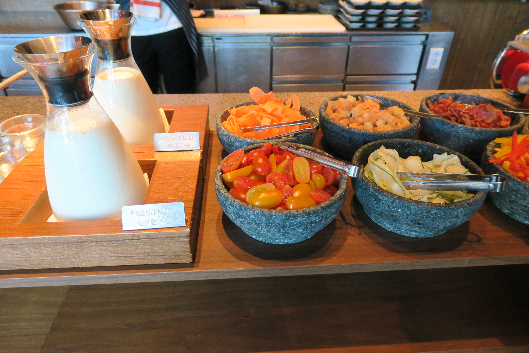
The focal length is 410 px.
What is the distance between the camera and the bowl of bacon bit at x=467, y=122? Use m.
0.841 m
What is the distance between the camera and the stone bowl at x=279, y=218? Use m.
0.582 m
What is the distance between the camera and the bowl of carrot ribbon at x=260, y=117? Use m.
0.811 m
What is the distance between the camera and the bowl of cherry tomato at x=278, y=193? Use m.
0.603 m
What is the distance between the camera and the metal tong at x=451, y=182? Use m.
0.622 m
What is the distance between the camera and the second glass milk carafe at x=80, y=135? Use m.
0.567 m
